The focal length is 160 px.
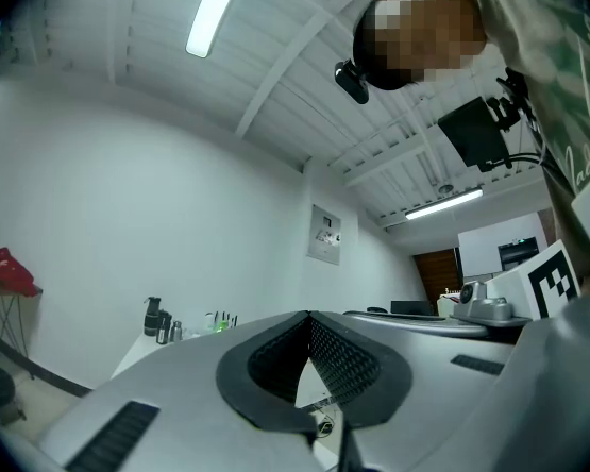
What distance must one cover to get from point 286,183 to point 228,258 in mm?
1129

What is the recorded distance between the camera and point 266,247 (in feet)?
5.061

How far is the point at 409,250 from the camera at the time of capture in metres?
3.636

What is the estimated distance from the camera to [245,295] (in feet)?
4.302

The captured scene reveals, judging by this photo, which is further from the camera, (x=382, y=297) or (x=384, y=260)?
(x=384, y=260)

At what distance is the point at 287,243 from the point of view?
5.541ft

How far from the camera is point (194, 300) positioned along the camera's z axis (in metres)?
1.085

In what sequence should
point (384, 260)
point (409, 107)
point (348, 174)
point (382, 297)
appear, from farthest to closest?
point (384, 260) > point (382, 297) > point (348, 174) > point (409, 107)

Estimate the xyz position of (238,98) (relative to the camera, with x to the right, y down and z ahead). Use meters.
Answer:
(-0.639, -1.497, 1.401)

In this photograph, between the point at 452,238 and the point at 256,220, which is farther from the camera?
the point at 452,238

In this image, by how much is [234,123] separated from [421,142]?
2.255m

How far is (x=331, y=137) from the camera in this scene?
5.953 feet

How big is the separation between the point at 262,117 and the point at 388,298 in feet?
11.667

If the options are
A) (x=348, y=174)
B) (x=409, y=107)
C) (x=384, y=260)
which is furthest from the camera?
(x=384, y=260)

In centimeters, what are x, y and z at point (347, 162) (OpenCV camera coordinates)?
(74.0, -107.1, 212.4)

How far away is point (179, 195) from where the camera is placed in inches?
47.11

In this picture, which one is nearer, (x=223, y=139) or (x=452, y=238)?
(x=223, y=139)

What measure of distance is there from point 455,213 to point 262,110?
3.671 meters

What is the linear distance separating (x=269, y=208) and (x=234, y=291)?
34.83 inches

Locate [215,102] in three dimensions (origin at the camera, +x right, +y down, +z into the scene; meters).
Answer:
(-0.929, -1.505, 1.425)

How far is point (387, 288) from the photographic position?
2.731 meters

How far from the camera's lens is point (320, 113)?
1.541 meters

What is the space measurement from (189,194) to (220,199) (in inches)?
10.83
